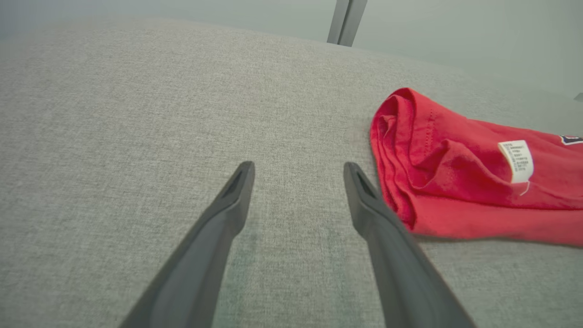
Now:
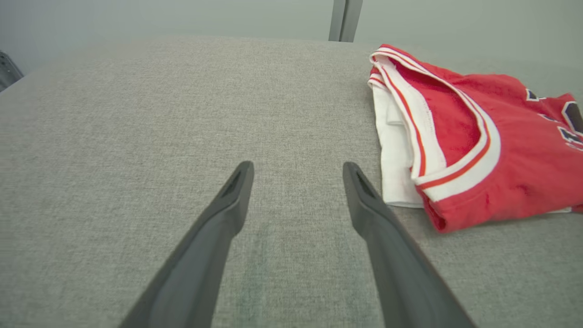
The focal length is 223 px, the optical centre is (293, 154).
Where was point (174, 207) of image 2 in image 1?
[136, 223]
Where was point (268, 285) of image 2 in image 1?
out of view
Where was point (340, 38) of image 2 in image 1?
[338, 40]
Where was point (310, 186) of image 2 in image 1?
[299, 207]
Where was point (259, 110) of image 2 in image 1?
[248, 113]
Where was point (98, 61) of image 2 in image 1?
[72, 38]
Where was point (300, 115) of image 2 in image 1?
[293, 122]
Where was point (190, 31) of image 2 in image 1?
[182, 15]
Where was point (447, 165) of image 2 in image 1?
moved
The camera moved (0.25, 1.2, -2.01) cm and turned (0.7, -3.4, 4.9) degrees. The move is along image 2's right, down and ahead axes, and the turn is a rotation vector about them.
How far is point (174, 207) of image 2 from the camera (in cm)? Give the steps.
In image 1: (136, 223)
Lens distortion: small
Without the rotation = (136, 223) rotated by (-0.7, 3.4, -4.9) degrees = (161, 236)
Shift in y = 236 - 207 = 29 px
Pixels from centre = 236 - 154 = 82 px
Depth = (focal length * move down - pixels from centre * move ahead) / shift = (223 * 1.2 - 82 * (-2.01)) / 29 = (267.6 - (-164.82)) / 29 = 432.42 / 29 = 14.9 cm
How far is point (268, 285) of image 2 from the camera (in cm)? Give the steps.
In image 1: out of view, so can't triangulate
Estimated depth: about 12.0 cm
